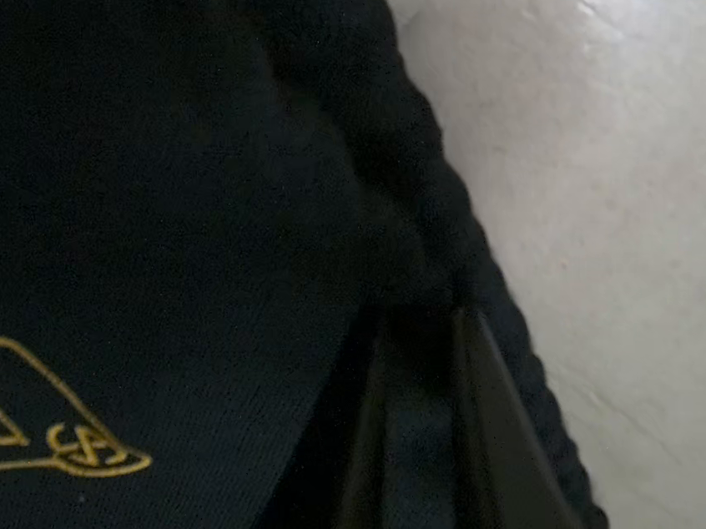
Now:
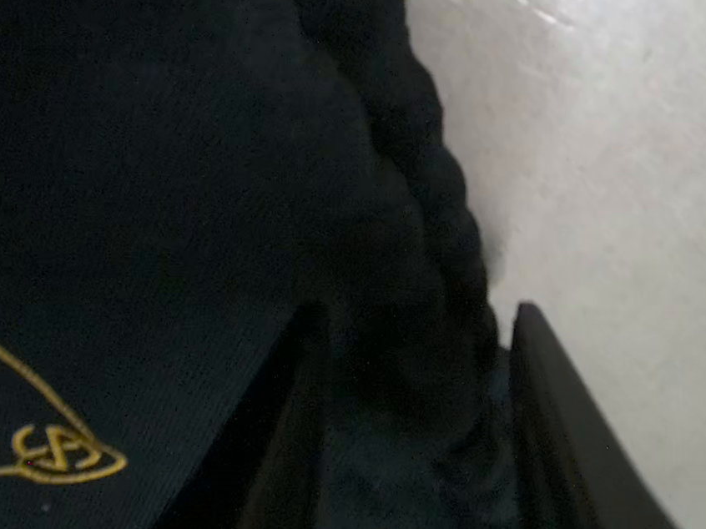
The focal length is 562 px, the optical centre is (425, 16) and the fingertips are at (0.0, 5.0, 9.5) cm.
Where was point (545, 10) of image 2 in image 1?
[617, 26]
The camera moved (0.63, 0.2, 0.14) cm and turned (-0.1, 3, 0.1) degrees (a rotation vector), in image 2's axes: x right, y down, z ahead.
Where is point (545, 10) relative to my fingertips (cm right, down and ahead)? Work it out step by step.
Match in image 1: (617, 26)
Lens distortion: small
Without the rotation = (617, 26) rotated by (0.1, -3, -0.1) degrees = (585, 25)
Shift in x = 585 - 545 = 40 px
Pixels from centre = 585 - 425 = 160 px
Depth = (focal length × move right - pixels from centre × move ahead) / shift = (562 × 0.63 - 160 × 0.14) / 40 = (354.06 - 22.4) / 40 = 331.66 / 40 = 8.3 cm
Right of the camera = (x - centre x) × depth / focal length = (545 - 425) × 8.3 / 562 = 1.8 cm
Down from the camera = (y - centre y) × depth / focal length = (10 - 16) × 8.3 / 562 = -0.1 cm
From the fingertips = (right, down, depth) - fingertips = (1.8, -0.1, 8.3) - (0.0, 5.0, 9.5) = (1.8, -5.1, -1.2) cm
Between the fingers? no
